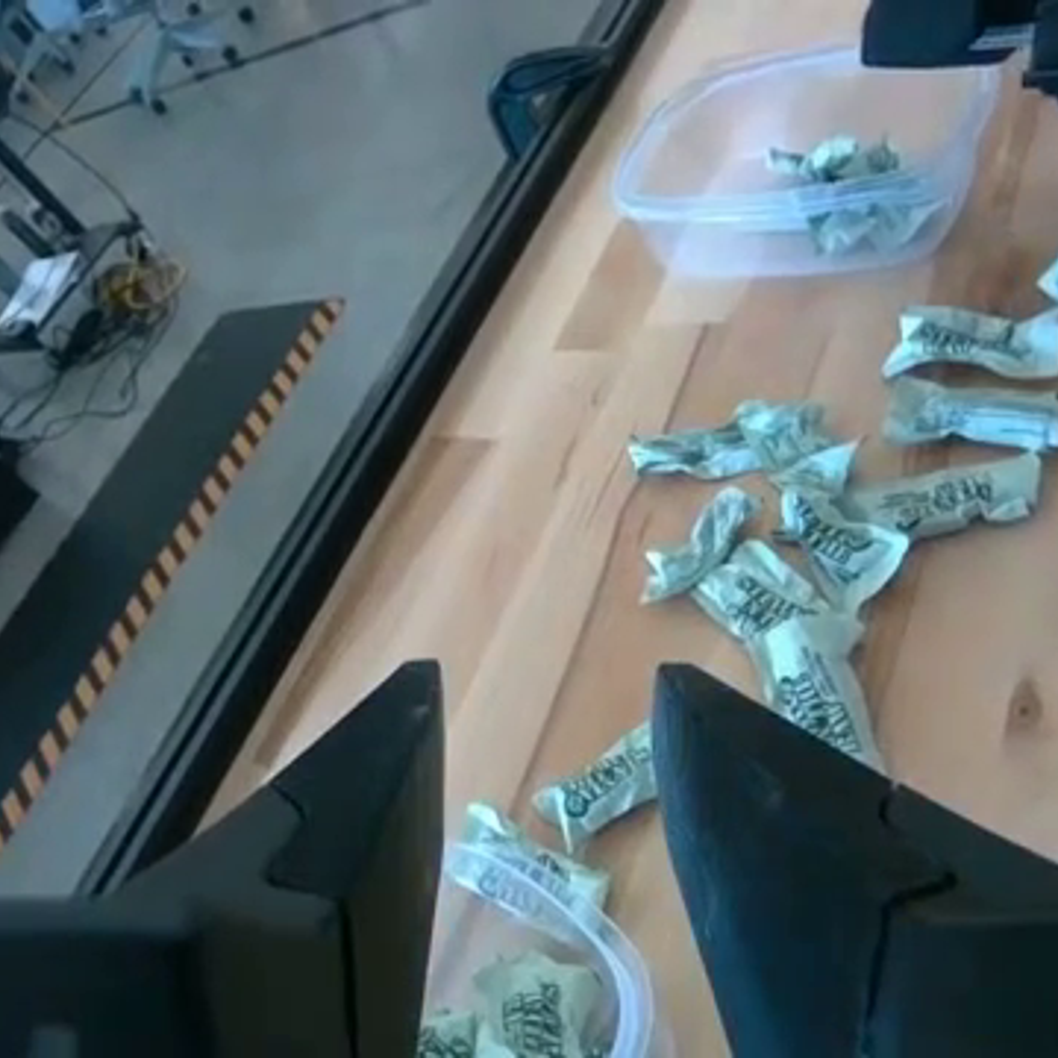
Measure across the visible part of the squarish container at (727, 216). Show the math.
Real size ~ 15.0 cm
Edge pixels: (617, 170), (975, 155)
Size in pixels = sqrt((975 - 617)**2 + (170 - 155)**2) = 358 px
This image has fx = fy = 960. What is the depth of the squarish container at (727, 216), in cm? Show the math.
Distance = focal length * real size / size in pixels = 960 * 15.0 / 358 = 40.2 cm
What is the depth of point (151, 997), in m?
0.035
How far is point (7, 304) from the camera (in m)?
3.043
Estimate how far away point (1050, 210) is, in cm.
35.0
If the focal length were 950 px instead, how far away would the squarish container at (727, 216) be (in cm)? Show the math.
Distance = focal length * real size / size in pixels = 950 * 15.0 / 358 = 39.8 cm
